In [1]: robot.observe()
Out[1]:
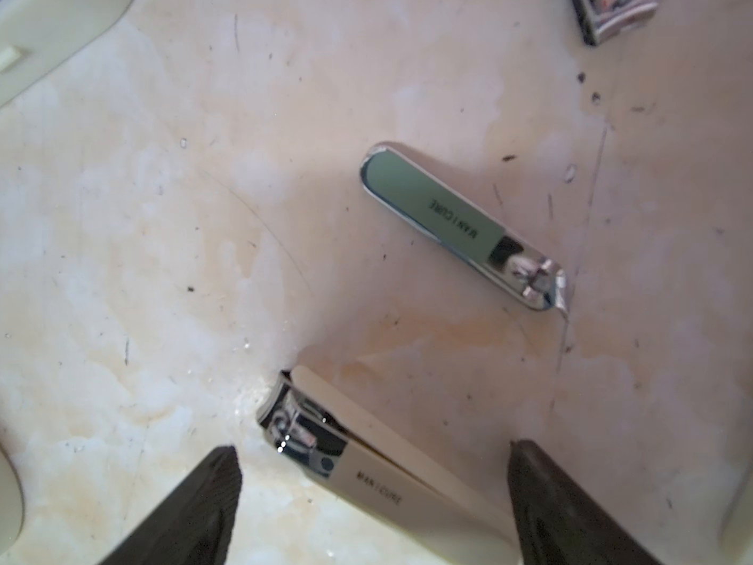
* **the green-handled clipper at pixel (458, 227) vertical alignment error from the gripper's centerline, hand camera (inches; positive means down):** -2.2
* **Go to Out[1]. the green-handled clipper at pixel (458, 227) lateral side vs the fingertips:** right
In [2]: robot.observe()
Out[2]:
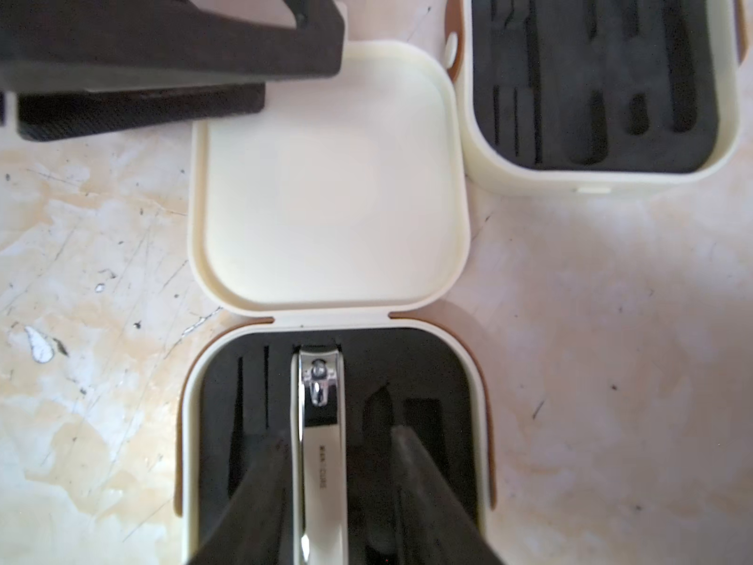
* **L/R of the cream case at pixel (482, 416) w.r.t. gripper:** right
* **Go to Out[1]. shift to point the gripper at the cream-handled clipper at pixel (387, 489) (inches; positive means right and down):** [0.2, 0.6]
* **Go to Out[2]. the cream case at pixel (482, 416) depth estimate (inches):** 4.6
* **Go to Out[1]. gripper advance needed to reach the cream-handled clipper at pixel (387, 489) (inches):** 0.3
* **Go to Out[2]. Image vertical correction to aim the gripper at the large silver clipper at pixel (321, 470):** down
